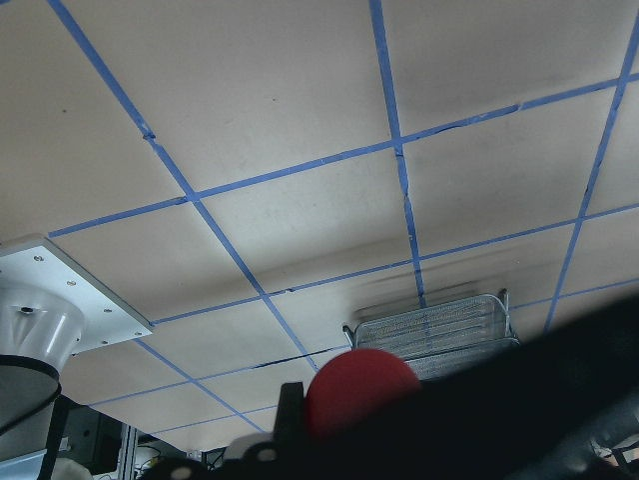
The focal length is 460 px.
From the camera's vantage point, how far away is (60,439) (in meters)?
0.57

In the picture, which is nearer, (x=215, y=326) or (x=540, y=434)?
(x=540, y=434)

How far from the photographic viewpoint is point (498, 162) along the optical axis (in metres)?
0.55

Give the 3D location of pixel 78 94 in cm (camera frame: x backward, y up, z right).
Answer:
(-41.4, 13.0, -22.1)

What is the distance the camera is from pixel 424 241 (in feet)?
2.15

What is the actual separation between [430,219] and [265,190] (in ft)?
0.75

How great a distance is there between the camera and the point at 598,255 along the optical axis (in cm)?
74.5

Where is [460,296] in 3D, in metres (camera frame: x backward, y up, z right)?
(-0.795, -0.098, 0.236)

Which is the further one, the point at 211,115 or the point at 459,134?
the point at 459,134

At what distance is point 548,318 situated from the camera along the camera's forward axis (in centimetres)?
90.8

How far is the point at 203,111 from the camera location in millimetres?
443

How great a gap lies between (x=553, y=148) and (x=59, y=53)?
51.6 cm

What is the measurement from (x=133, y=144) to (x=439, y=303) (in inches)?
22.10

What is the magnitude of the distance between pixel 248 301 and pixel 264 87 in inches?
15.04

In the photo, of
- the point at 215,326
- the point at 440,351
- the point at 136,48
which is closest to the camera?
the point at 136,48

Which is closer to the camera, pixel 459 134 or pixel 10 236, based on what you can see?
pixel 459 134

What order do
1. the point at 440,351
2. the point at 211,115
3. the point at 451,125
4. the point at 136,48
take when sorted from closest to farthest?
the point at 136,48 → the point at 211,115 → the point at 451,125 → the point at 440,351

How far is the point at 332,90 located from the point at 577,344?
377 millimetres

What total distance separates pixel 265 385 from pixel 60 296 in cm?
49.8

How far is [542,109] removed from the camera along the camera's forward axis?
49.3cm

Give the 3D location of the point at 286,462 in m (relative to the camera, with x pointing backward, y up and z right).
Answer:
(-0.099, -0.048, -0.008)

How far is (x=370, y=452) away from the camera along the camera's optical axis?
0.10 meters

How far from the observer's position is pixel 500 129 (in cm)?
50.8
